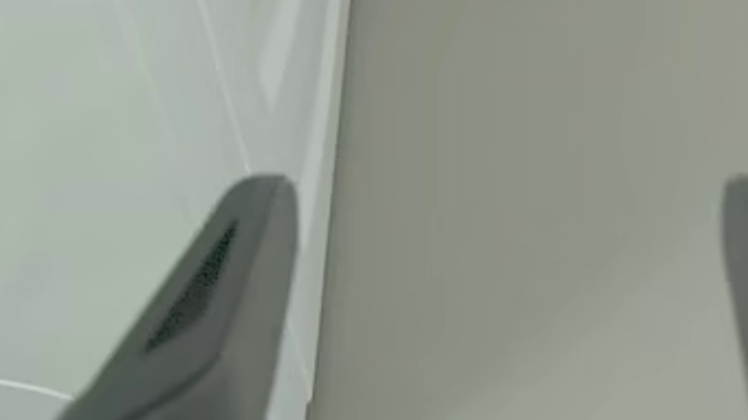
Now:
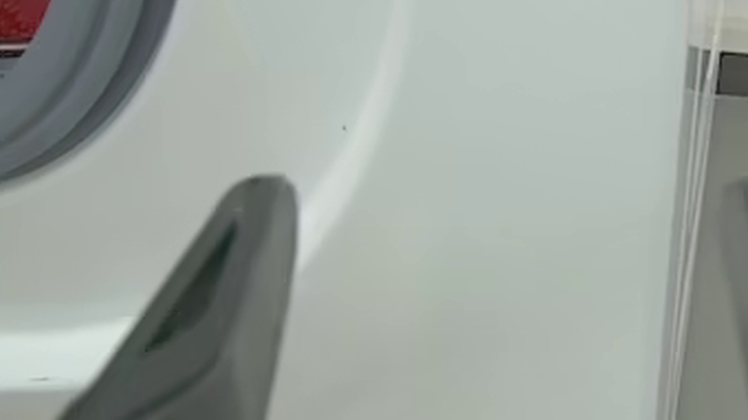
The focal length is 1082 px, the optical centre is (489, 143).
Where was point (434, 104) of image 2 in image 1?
out of view
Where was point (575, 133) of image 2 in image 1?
out of view
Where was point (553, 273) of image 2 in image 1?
out of view
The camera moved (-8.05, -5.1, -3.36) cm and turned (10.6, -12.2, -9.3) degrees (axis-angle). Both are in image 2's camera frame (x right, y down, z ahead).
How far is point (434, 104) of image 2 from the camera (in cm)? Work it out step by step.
In image 1: out of view, so can't triangulate
Depth by eye ≈ 28.4 cm
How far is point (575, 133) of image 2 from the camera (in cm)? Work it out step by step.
In image 1: out of view, so can't triangulate
Depth by eye ≈ 28.0 cm
